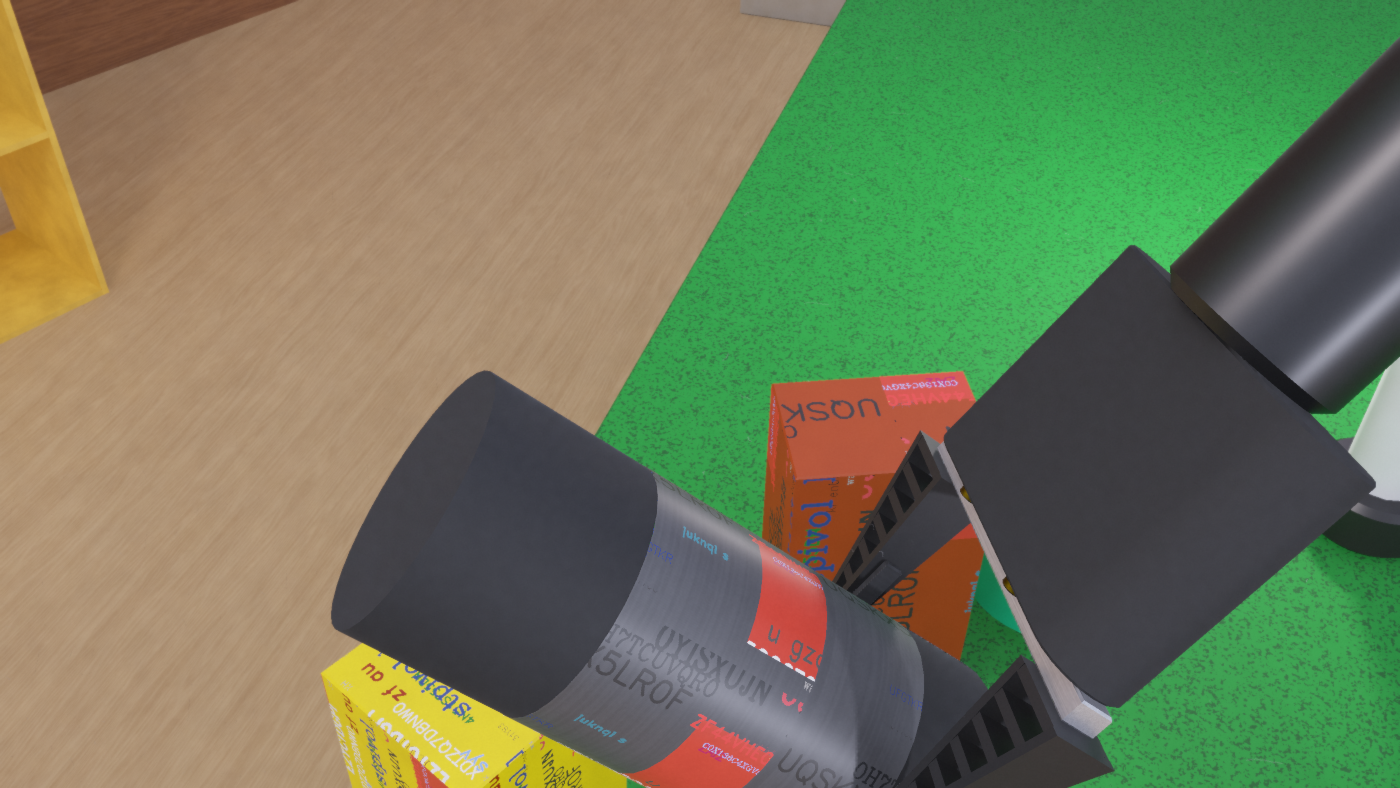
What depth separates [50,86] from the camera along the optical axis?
8.839ft

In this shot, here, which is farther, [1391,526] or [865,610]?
[1391,526]

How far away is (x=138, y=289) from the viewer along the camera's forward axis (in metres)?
2.17

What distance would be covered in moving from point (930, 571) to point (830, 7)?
8.358ft

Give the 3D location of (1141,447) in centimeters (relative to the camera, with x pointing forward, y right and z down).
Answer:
(25.3, 8.6, 1.0)

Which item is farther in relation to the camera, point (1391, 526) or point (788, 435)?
point (1391, 526)

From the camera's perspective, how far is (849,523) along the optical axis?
1.903 ft

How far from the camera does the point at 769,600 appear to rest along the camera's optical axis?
0.27 meters

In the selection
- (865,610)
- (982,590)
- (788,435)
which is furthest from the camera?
(982,590)

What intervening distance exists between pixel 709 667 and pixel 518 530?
4.9 cm

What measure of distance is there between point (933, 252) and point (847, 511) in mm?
462

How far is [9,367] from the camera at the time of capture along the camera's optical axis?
6.582 feet

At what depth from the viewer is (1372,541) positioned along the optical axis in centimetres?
74.4

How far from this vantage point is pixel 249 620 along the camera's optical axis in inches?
64.14

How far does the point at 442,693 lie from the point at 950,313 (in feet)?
1.94

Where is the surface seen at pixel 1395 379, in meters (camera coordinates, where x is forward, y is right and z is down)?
(0.707, 0.378, -0.008)

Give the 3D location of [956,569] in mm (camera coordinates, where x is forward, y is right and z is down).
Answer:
(609, 120, 82)

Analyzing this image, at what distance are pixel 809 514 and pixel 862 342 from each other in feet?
1.15

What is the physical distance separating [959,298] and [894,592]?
38.4 centimetres

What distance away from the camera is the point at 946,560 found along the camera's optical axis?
60.4cm

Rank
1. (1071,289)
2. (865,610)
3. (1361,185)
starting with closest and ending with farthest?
(1361,185)
(865,610)
(1071,289)

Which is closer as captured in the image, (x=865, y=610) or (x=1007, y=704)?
(x=1007, y=704)

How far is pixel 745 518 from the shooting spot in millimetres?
773
